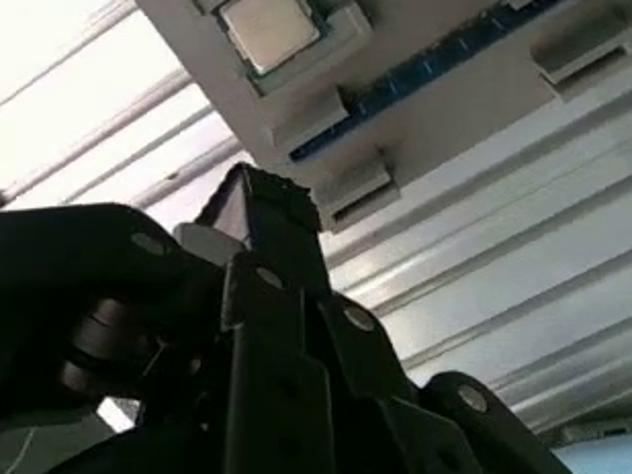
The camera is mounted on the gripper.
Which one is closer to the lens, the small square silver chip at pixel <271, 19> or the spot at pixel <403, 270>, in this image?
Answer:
small square silver chip at pixel <271, 19>
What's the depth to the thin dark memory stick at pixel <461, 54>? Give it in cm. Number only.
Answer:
33.8
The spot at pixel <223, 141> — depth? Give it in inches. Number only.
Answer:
14.9
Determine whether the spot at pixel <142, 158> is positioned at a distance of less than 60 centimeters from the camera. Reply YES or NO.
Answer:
YES
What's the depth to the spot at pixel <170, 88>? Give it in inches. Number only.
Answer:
14.4
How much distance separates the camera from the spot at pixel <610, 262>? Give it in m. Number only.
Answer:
0.430
